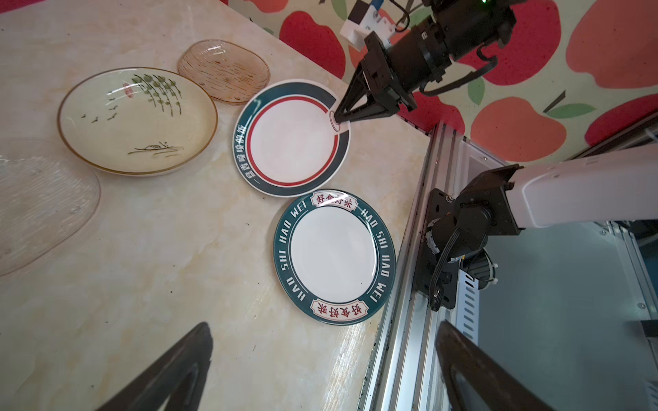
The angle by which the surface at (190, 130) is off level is 2 degrees.
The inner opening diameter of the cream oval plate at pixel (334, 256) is 0.16 metres.
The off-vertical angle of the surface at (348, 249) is 89 degrees.
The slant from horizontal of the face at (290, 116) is 27 degrees.
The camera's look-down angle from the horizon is 58 degrees.
